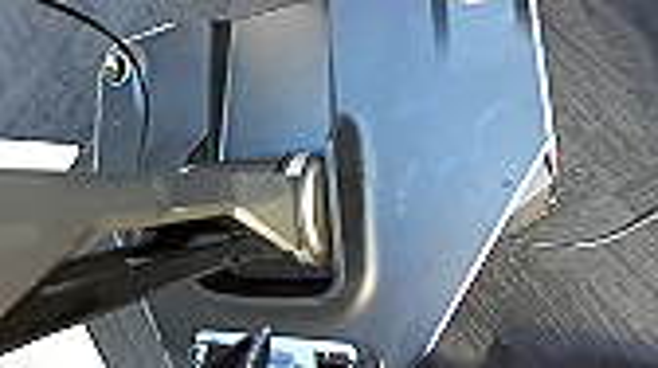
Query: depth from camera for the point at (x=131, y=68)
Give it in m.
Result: 0.538
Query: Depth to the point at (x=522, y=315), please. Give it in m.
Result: 0.623
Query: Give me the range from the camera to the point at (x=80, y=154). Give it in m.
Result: 0.997
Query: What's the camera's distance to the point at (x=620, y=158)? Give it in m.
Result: 0.579
